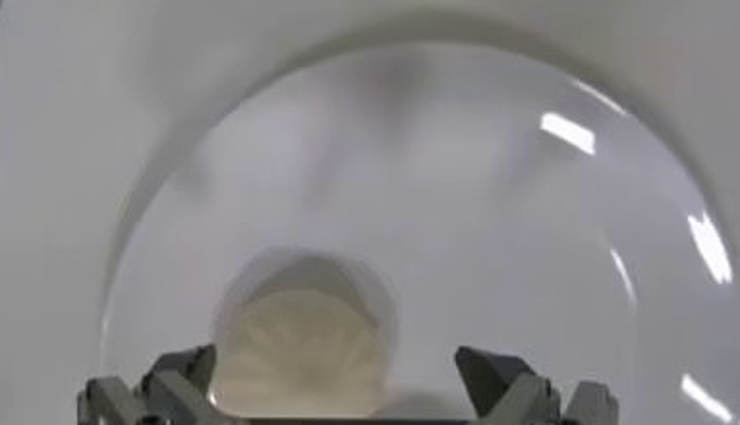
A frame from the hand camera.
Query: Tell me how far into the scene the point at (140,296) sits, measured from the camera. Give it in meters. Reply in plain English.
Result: Its depth is about 0.284 m.
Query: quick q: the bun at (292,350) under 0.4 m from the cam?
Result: Yes
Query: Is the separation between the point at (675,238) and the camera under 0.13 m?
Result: No
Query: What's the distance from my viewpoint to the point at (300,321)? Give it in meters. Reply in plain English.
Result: About 0.283 m from the camera.
